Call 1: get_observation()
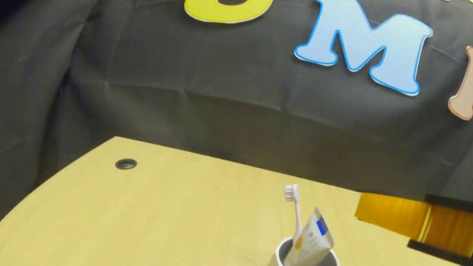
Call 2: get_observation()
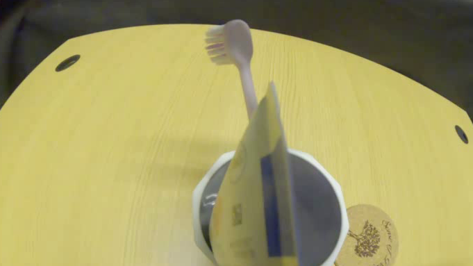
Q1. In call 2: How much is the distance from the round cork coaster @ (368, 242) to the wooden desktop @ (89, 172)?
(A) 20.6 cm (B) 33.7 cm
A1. B

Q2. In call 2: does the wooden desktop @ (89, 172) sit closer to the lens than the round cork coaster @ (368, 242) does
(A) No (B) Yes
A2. A

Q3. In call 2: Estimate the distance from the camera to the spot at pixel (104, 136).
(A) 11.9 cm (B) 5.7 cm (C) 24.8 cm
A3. C

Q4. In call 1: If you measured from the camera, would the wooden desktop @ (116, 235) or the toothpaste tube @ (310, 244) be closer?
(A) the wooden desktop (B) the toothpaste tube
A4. B

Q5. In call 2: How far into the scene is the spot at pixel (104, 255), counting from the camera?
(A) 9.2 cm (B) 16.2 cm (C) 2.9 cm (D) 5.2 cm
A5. B

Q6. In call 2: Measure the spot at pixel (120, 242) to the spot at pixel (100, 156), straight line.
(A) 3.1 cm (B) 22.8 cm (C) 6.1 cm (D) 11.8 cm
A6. D

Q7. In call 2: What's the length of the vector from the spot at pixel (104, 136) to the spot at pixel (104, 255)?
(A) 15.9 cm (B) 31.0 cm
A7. A

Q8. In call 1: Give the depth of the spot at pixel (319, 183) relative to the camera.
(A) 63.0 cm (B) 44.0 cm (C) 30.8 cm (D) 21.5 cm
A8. A

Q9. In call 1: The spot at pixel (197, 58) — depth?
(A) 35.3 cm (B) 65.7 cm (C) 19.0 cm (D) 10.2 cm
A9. B

